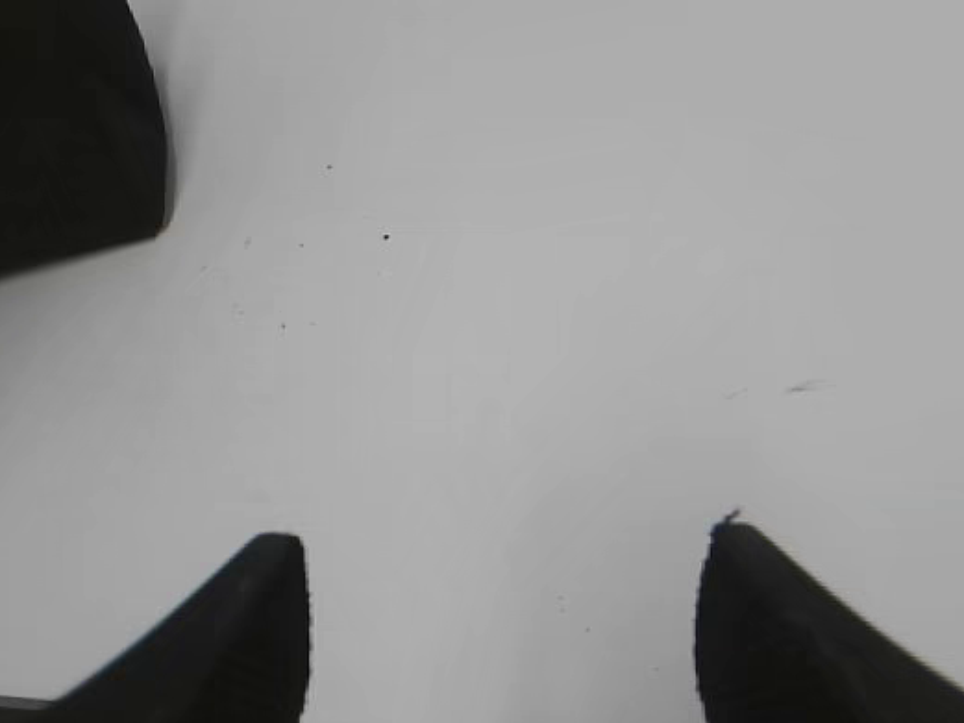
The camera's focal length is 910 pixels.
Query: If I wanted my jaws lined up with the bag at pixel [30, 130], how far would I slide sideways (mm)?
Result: 204 mm left
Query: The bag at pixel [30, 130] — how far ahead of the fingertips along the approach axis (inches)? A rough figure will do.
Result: 13 in
